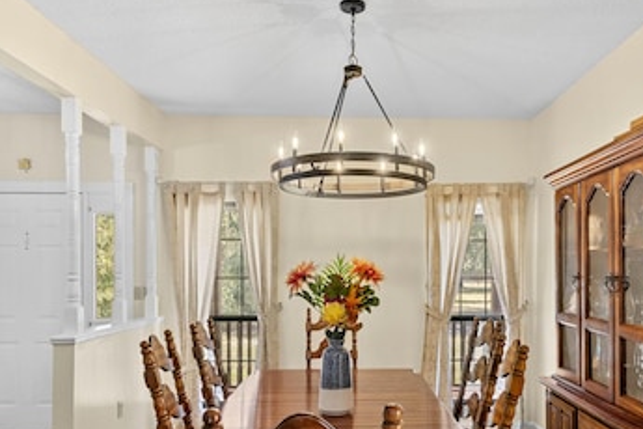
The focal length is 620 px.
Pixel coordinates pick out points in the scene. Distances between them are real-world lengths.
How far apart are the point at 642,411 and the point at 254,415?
1.68m

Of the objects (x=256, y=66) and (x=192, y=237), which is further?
(x=192, y=237)

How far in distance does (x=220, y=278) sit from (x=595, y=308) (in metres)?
3.54

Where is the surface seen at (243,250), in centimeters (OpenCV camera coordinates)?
(-69, 34, 563)

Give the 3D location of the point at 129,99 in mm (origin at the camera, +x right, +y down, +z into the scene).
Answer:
(-1427, -846, 4912)

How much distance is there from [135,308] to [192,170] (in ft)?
4.29

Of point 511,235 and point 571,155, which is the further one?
point 511,235

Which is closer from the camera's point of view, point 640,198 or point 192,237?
point 640,198

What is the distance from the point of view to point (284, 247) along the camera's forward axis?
18.3 ft

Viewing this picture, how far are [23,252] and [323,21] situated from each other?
3.56 meters

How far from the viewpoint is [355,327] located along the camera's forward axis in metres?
2.91

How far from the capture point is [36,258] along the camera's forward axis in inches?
219

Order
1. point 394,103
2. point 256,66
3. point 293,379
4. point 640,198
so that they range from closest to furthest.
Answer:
point 640,198, point 293,379, point 256,66, point 394,103

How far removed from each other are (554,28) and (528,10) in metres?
0.34

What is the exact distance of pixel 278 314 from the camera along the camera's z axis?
18.1ft

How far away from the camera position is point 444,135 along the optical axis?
5629 mm

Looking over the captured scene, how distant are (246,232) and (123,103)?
1.46 m

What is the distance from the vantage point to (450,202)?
552 cm

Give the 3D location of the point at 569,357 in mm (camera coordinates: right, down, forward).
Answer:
(1466, 842, 3509)

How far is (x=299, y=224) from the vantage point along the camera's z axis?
18.3 ft

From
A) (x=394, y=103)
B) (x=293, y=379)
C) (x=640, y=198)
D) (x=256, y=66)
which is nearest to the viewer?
(x=640, y=198)

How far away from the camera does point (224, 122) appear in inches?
225

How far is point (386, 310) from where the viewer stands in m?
5.52
